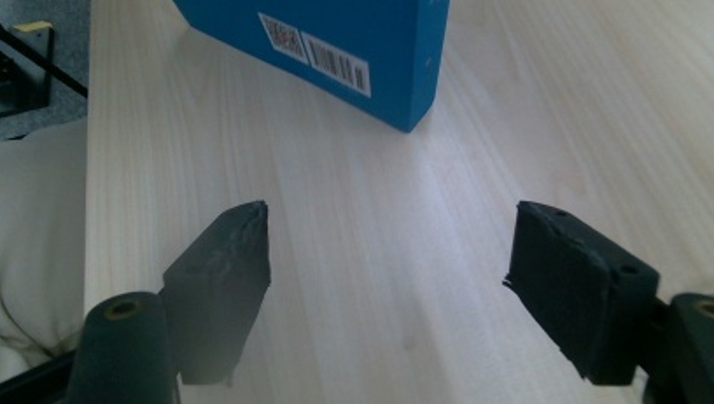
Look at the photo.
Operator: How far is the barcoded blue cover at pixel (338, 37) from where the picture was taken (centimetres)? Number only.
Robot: 18
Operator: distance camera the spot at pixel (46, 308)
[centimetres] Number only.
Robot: 30
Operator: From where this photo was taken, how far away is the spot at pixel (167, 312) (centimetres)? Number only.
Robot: 6
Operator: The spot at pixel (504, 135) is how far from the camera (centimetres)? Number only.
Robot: 21
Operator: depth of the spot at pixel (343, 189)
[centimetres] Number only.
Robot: 20
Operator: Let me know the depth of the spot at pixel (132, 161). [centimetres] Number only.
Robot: 22
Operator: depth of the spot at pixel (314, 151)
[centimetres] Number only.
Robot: 22
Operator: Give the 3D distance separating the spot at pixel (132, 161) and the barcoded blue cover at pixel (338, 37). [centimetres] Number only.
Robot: 14
